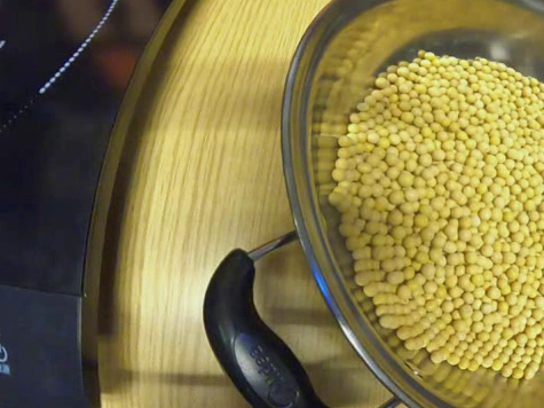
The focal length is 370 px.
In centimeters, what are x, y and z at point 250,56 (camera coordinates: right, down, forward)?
(-1.5, -9.6, 19.6)

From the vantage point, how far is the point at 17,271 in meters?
0.117

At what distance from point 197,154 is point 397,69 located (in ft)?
0.379

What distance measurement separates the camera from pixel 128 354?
151 millimetres

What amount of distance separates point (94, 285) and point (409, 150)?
15.3cm

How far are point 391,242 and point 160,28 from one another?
0.527 feet

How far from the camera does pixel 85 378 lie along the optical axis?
111mm

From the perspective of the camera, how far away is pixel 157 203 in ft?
0.560

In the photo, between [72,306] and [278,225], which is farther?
[278,225]

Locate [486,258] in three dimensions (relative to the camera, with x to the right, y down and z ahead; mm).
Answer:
(103, 27, 153)

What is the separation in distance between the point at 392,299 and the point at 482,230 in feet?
0.201

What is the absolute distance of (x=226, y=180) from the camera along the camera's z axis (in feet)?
0.573

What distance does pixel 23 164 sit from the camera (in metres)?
0.128

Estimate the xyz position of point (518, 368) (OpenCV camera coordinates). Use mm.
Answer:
(125, 92, 137)

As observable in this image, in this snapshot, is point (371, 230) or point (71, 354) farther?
point (371, 230)

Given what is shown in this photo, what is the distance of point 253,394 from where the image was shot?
0.099 metres

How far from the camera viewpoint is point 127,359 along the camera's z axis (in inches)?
5.92

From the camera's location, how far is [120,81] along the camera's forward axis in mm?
140

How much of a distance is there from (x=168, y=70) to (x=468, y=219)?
18.3 cm

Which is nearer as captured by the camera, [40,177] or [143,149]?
[40,177]

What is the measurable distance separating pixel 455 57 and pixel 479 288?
15.1 centimetres
